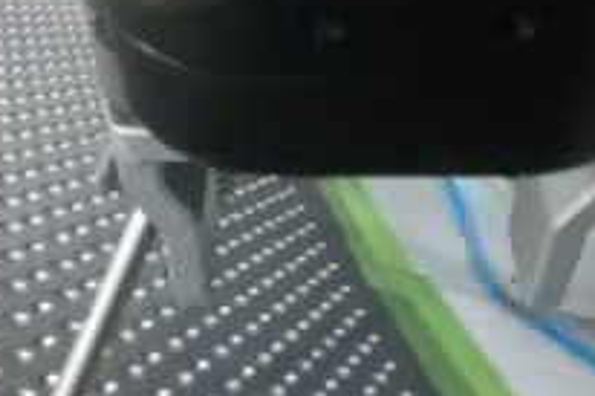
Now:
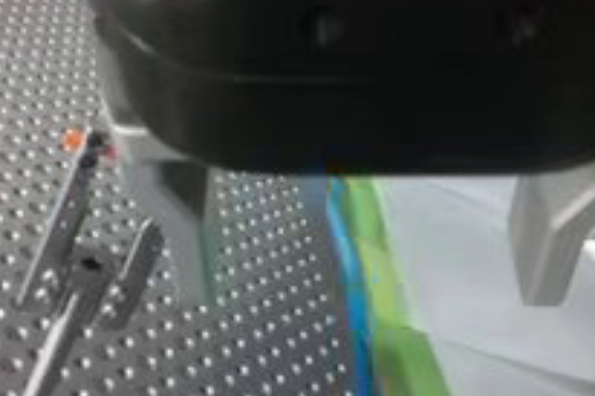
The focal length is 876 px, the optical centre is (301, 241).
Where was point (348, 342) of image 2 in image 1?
[359, 287]
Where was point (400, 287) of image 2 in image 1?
[391, 234]
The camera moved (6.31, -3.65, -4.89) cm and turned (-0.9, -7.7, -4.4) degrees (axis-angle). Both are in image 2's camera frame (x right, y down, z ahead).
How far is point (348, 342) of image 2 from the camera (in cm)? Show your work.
Same point in image 1: (359, 287)
Lens distortion: small
Without the rotation = (359, 287) rotated by (0.9, 7.7, 4.4) degrees = (476, 283)
Parallax in x = 476 - 348 = 128 px
Pixels from centre = 476 - 301 = 175 px
Depth = (focal length * move right - pixels from centre * move ahead) / parallax = (876 * 6.31 - 175 * (-4.89)) / 128 = (5527.56 - (-855.75)) / 128 = 6383.31 / 128 = 49.9 cm
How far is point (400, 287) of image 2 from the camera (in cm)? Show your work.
Same point in image 1: (391, 234)
Lens distortion: small
Without the rotation = (391, 234) rotated by (0.9, 7.7, 4.4) degrees = (513, 232)
Parallax in x = 513 - 400 = 113 px
Pixels from centre = 513 - 301 = 212 px
Depth = (focal length * move right - pixels from centre * move ahead) / parallax = (876 * 6.31 - 212 * (-4.89)) / 113 = (5527.56 - (-1036.68)) / 113 = 6564.24 / 113 = 58.1 cm
